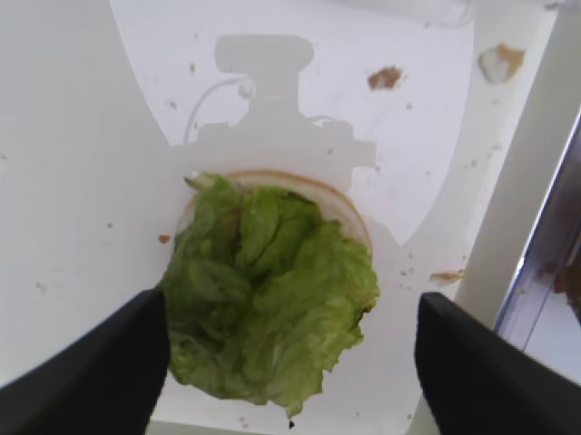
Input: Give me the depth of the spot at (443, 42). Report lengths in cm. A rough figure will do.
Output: 18 centimeters
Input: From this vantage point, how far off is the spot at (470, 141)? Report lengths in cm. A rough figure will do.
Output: 19 centimeters
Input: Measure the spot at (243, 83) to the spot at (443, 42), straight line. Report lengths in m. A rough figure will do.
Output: 0.08 meters
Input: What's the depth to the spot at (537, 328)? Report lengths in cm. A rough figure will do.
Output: 23 centimeters
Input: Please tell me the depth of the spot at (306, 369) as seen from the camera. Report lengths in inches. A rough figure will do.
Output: 7 inches
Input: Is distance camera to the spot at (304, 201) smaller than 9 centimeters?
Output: no
